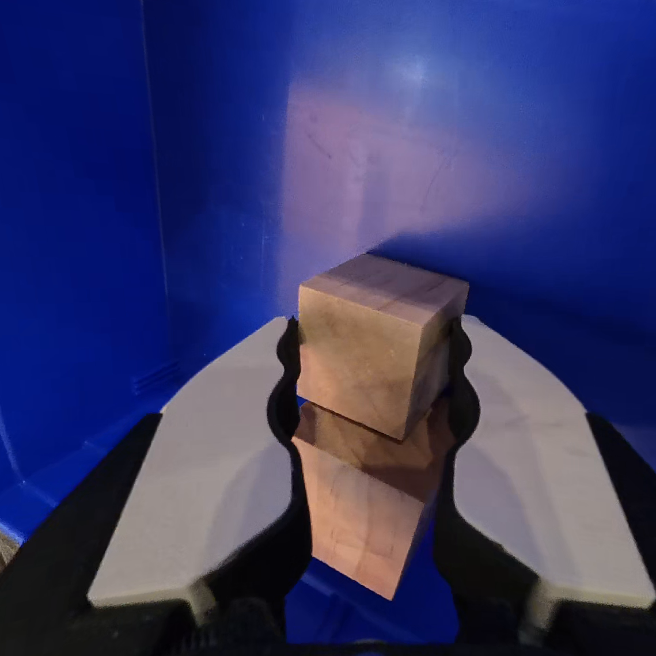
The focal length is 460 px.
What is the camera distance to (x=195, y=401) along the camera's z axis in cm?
9.6

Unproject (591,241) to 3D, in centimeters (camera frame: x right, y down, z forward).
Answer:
(7.4, -2.3, 12.5)

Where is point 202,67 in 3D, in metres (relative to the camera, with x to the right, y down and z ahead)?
(-0.041, -0.087, 0.170)

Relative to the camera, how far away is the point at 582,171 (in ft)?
0.393

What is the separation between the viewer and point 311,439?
13.9 centimetres

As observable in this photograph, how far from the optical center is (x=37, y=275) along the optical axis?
0.176m

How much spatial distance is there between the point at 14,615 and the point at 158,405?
0.637ft

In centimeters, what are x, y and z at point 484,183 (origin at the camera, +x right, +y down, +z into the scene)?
(4.6, -4.1, 13.5)

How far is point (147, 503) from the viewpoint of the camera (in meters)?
0.074

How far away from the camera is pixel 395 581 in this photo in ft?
0.462

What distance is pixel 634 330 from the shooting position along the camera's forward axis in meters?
0.126

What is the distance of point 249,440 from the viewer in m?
0.085

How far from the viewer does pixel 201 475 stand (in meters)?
0.078
